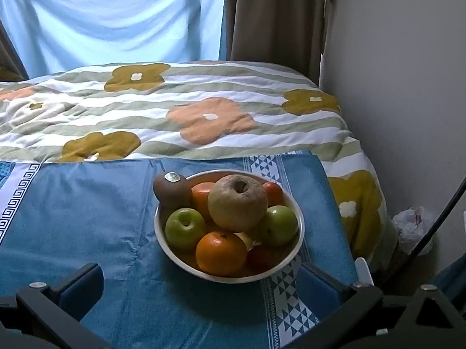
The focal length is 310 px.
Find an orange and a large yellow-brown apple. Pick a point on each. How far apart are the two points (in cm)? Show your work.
Orange: pixel (219, 251), depth ≈ 35.1 cm
Large yellow-brown apple: pixel (238, 200), depth ≈ 35.6 cm
Gap in the image plane ≈ 6.2 cm
Depth gap = 35.6 - 35.1 = 0.5 cm
Straight-line distance = sqrt(gap in the image plane^2 + depth gap^2) = sqrt(6.2^2 + 0.5^2) = 6.2 cm
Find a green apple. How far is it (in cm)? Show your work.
Pixel: (184, 227)
Edge pixels: (171, 247), (197, 211)
Span in pixels = sqrt((197 - 171)^2 + (247 - 211)^2) = 44 px
True span ≈ 5.5 cm
Distance from the camera = focal length * true span / span in pixels = 310 * 5.5 / 44 = 38.8 cm
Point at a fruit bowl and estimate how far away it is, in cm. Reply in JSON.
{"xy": [184, 261], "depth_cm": 37.5}
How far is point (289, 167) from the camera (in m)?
0.535
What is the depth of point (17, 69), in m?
1.547
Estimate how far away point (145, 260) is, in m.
0.399
